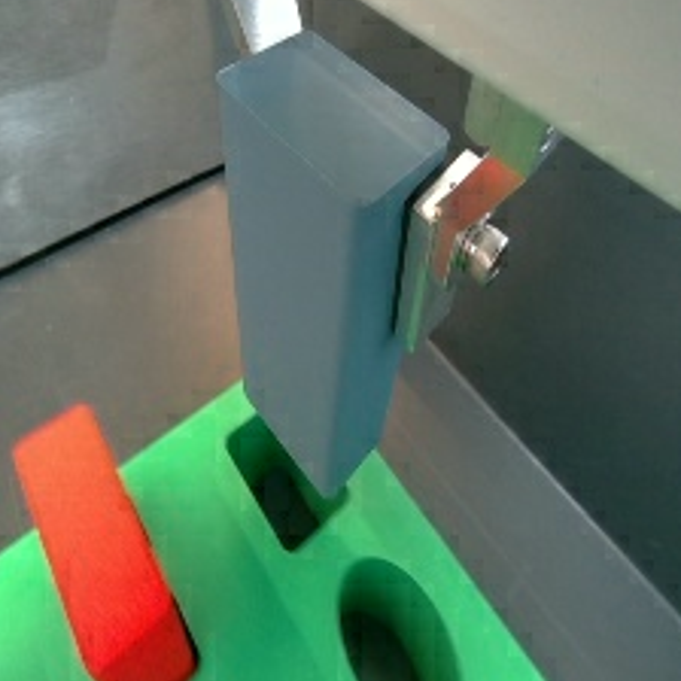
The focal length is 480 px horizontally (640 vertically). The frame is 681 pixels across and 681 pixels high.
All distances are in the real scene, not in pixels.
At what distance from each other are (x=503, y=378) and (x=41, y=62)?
1.165 ft

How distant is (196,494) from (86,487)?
6.2cm

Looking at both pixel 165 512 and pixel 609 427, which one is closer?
pixel 165 512

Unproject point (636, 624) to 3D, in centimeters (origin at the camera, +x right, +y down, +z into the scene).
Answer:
(15.2, 11.0, 24.6)

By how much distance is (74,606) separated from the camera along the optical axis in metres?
0.126

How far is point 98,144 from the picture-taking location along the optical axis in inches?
13.60

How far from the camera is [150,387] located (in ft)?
0.931

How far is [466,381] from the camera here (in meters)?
0.313

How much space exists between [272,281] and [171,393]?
173 mm

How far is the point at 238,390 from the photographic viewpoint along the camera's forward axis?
0.754ft

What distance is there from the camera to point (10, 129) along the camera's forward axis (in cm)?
31.7

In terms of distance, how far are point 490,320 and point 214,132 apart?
25.2 centimetres

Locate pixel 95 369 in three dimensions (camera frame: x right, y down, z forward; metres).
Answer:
(-0.150, 0.013, 0.285)

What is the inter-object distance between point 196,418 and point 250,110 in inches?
5.37

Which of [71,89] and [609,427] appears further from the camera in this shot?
[71,89]

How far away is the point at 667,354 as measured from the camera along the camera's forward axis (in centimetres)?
23.3

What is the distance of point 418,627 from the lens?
0.676ft

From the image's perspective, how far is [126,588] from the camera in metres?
0.131

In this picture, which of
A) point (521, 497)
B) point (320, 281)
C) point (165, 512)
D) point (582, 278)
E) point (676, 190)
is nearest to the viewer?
point (676, 190)

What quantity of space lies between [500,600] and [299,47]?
0.717 ft

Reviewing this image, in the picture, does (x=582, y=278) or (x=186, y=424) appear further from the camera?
(x=582, y=278)

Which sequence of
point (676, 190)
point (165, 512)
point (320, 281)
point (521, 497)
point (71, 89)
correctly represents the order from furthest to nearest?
point (71, 89) > point (521, 497) > point (165, 512) > point (320, 281) > point (676, 190)

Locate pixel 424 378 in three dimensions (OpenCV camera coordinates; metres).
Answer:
(0.054, 0.019, 0.311)
